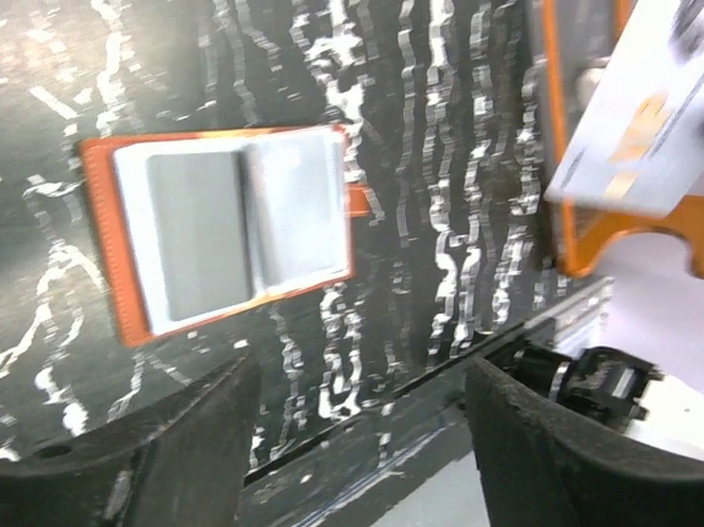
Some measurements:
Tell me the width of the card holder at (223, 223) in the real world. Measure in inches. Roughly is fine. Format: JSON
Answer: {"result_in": 4}
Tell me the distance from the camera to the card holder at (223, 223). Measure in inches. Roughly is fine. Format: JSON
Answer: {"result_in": 10}
